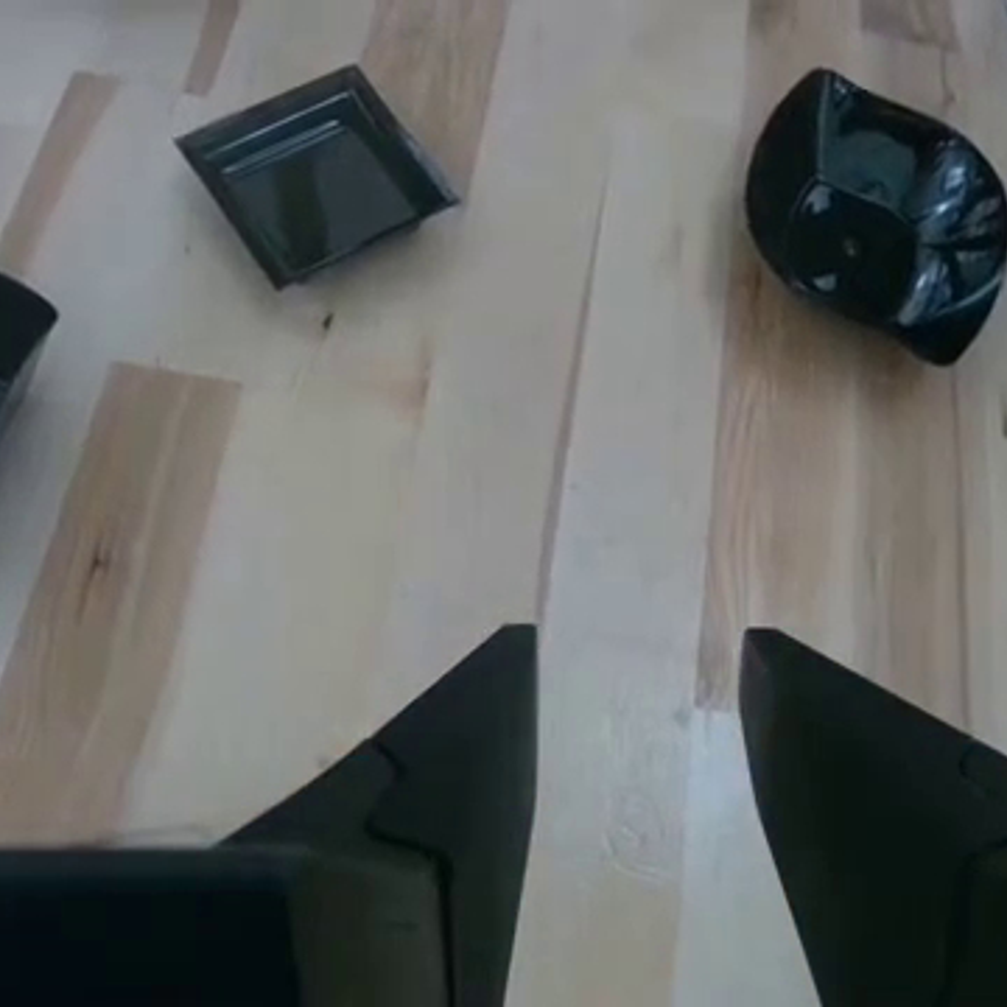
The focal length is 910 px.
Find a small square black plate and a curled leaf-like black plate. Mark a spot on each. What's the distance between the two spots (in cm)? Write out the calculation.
Small square black plate: pixel (320, 177), depth ≈ 28.0 cm
Curled leaf-like black plate: pixel (879, 222), depth ≈ 28.6 cm
Gap in the image plane ≈ 17.6 cm
Depth gap = 28.6 - 28.0 = 0.6 cm
Distance = sqrt(gap in the image plane^2 + depth gap^2) = sqrt(17.6^2 + 0.6^2) = 17.6 cm
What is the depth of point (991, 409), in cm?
28.9
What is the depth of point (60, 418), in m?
0.252
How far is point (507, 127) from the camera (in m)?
0.306
